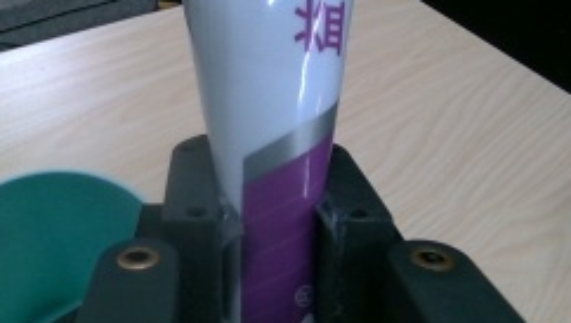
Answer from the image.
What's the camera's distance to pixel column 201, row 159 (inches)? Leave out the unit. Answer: 3.7
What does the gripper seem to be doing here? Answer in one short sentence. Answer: It is gripping a white and purple tube above a table.
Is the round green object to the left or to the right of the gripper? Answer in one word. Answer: Left
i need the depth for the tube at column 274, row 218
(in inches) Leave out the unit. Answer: 3.3
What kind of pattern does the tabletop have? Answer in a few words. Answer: Light wood grain
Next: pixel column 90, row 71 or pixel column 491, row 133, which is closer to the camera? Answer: pixel column 90, row 71
